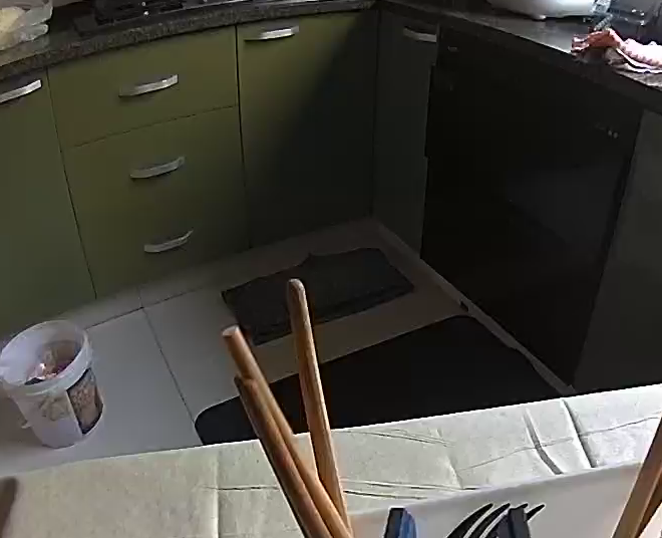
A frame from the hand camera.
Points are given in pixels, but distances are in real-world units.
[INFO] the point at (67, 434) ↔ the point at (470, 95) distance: 3.9 feet
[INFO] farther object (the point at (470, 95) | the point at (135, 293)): the point at (135, 293)
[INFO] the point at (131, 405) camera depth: 4.7 feet
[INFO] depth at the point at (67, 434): 4.3 feet
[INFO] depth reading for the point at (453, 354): 4.9 feet
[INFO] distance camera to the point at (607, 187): 3.4 feet
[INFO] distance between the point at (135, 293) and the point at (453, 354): 3.0 feet
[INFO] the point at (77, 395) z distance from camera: 4.3 feet
